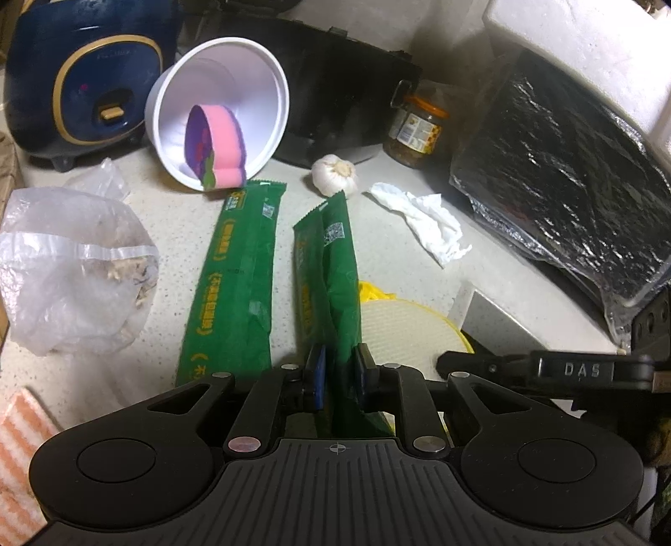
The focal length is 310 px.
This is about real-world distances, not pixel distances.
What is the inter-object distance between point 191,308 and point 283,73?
0.235 meters

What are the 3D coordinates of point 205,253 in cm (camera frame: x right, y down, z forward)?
(-10.0, -1.4, 21.8)

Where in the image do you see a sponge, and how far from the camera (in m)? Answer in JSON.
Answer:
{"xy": [218, 143], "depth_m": 0.233}

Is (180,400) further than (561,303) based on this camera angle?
No

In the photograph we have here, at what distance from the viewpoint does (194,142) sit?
25.4cm

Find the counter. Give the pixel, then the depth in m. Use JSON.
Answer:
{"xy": [420, 269], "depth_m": 0.290}

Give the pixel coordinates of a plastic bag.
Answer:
(71, 269)

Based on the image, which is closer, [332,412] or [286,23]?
[332,412]

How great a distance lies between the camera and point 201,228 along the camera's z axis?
0.234 metres

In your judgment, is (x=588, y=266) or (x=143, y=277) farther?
(x=588, y=266)

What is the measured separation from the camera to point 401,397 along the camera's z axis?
0.080m

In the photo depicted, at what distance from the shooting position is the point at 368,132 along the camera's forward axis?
1.181 feet

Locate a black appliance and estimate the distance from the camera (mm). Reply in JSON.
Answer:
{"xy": [336, 84], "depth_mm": 287}

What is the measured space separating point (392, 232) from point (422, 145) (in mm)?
233

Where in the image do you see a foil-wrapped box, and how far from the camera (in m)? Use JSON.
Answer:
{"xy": [558, 185], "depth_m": 0.335}

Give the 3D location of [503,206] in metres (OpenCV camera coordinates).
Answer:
(0.239, -0.095, 0.395)

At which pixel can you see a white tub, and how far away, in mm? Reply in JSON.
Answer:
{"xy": [260, 105], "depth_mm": 288}

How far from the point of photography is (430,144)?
467 mm

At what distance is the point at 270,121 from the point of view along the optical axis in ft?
0.976

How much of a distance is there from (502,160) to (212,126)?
36.5 centimetres

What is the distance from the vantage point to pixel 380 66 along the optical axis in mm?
286

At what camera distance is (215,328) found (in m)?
0.164

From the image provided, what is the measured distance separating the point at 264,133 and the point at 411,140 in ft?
0.876
